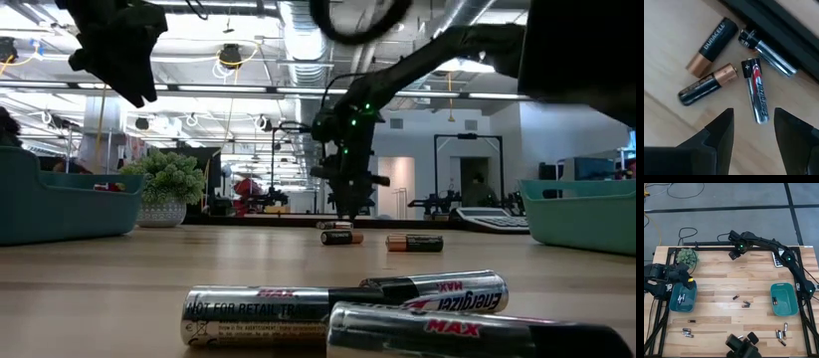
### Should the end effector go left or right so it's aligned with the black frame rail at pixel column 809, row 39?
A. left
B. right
B.

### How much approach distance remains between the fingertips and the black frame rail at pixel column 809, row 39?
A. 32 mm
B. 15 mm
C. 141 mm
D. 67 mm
B.

